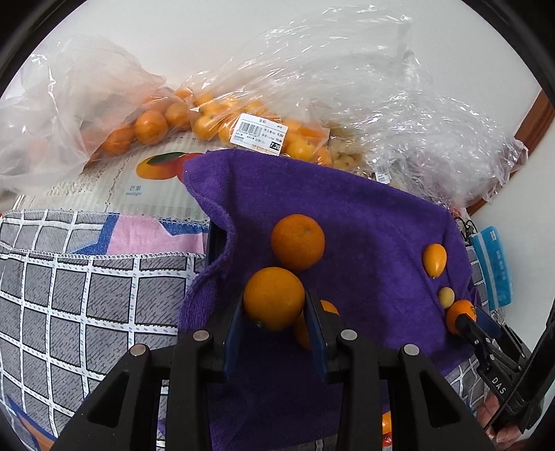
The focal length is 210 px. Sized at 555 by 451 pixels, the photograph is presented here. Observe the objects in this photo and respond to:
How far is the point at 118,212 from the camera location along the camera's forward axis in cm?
14.4

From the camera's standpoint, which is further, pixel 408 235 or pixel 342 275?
pixel 408 235

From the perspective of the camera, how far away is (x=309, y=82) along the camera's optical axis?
0.600 ft

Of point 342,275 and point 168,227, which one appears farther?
point 342,275

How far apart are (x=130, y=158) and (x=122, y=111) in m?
0.063

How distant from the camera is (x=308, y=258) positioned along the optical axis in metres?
0.147

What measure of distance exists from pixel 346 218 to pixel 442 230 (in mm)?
179

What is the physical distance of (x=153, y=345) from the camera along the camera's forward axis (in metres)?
0.107

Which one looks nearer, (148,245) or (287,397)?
(287,397)

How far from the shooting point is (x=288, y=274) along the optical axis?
11.2 centimetres

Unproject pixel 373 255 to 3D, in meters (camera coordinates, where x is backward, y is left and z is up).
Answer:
(-0.196, -0.098, -0.015)

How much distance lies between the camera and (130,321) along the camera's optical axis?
111mm

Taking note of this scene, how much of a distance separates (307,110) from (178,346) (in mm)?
247

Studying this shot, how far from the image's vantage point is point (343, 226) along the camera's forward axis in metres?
0.201

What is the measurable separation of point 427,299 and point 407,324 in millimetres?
51

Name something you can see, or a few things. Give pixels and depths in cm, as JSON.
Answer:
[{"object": "purple towel", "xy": [364, 222], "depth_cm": 21.3}, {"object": "orange", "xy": [273, 305], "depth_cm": 10.0}]

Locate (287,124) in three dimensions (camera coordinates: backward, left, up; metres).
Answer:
(-0.204, -0.014, 0.124)

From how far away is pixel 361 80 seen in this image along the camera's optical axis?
0.186 metres
